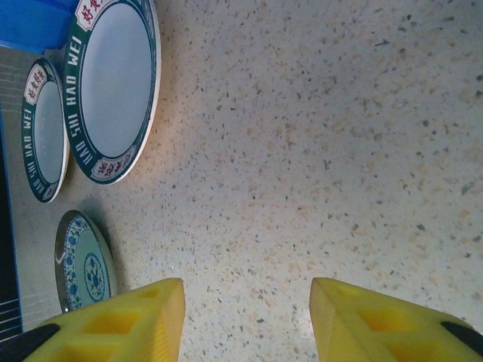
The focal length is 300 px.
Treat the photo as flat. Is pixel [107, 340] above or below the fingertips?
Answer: below
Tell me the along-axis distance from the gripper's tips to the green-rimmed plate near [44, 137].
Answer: 326 millimetres
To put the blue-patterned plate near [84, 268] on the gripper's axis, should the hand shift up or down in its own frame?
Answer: down
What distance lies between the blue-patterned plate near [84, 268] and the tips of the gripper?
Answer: 306 millimetres
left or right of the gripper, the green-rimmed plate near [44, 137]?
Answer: left
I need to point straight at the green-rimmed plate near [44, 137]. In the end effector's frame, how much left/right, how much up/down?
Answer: left: 280 millimetres, down: 50 millimetres
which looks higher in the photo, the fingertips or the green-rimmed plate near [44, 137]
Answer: the green-rimmed plate near [44, 137]
